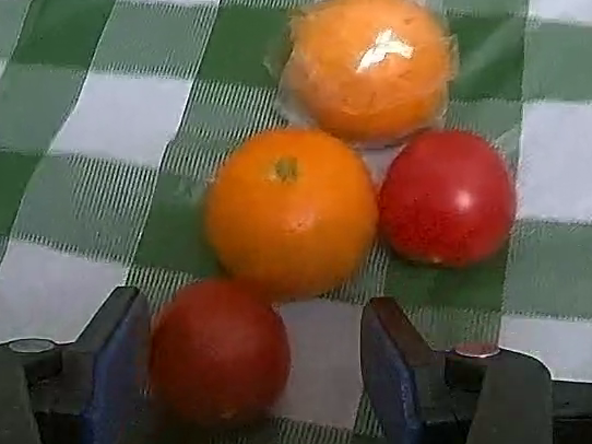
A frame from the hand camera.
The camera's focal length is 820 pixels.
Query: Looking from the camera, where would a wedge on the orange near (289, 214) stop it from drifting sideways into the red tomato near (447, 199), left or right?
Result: right
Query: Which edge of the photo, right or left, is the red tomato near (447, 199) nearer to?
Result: right
